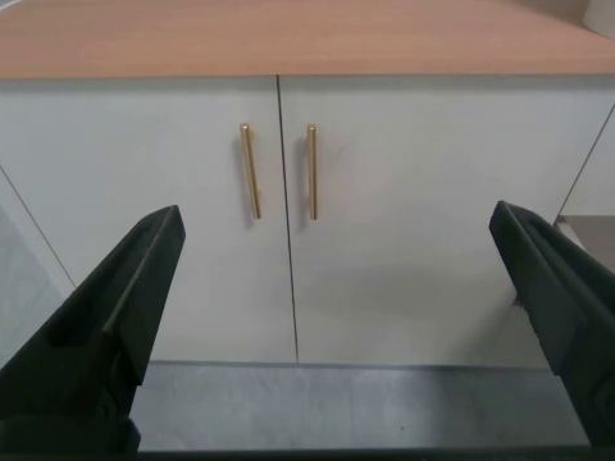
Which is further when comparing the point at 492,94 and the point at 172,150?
the point at 172,150

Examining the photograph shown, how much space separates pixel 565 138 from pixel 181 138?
19.47 inches

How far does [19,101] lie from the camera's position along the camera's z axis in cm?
51.0

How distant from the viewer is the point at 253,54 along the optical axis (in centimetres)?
47.9

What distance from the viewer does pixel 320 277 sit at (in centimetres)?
72.9

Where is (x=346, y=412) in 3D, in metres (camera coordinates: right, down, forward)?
(0.091, 0.428, 0.966)

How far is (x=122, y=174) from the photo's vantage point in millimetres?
584

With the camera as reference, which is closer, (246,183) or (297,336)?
(246,183)

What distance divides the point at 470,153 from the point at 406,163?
8.3cm

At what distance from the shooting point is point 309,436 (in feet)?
3.046

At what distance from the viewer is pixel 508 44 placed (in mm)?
511

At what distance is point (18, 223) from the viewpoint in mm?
651

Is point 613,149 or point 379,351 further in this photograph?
point 379,351

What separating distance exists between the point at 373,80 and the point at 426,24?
0.593 feet

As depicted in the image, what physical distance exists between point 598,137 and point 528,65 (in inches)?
6.23

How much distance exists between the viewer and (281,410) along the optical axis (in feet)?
3.201

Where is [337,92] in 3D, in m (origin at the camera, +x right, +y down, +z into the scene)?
(0.035, -0.162, 0.493)
